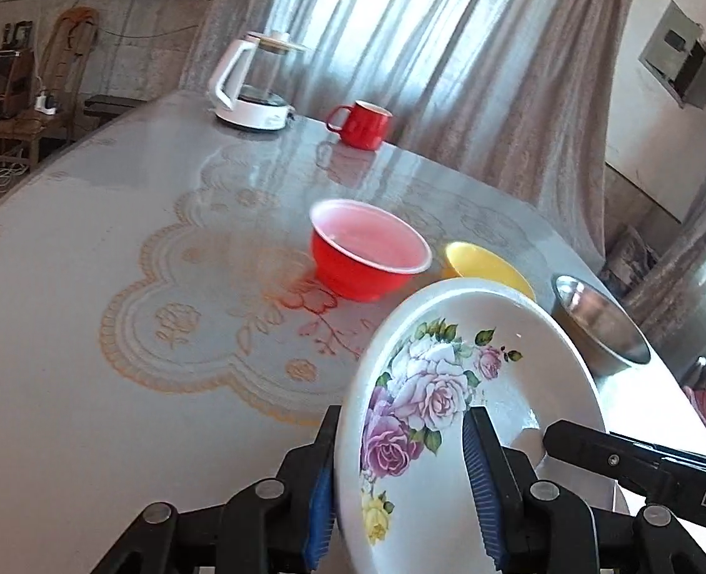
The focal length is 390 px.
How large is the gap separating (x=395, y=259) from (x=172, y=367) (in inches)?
8.97

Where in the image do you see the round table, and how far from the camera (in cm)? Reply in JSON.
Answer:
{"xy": [97, 252], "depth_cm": 27.1}

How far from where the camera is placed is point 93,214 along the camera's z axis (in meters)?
0.30

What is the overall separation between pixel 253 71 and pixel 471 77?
1.04 m

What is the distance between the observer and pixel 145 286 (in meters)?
0.27

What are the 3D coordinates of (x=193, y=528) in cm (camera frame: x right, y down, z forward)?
(-3.7, 5.1, 6.7)

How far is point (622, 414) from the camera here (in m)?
0.34

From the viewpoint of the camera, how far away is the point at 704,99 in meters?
1.54

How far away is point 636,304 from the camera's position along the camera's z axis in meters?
2.02

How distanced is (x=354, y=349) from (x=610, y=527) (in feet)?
0.80

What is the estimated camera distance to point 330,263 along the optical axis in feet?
1.04

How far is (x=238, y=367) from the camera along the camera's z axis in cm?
24.1

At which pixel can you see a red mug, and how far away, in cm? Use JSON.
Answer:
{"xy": [362, 122], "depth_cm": 70.4}

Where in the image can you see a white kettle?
(253, 85)

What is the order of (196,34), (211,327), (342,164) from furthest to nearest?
1. (196,34)
2. (342,164)
3. (211,327)

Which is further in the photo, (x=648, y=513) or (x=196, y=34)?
(x=196, y=34)

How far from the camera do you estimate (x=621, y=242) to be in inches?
89.85

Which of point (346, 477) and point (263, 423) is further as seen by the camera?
point (263, 423)

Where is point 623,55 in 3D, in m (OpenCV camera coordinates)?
(1.567, -1.478, 1.598)

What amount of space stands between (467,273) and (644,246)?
258.1 cm
